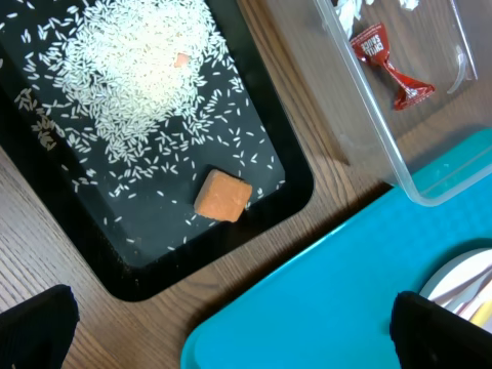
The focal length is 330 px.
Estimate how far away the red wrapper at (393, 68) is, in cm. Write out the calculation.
True span ≈ 7.9 cm
Endpoints: (366, 30), (417, 102)
Apparent span = √((417 - 366)² + (102 - 30)²) = 88 px
Depth = focal length · true span / apparent span = 330 · 7.9 / 88 = 29.6 cm
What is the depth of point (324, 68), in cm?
24.5
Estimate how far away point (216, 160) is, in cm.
29.0
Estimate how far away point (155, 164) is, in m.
0.279
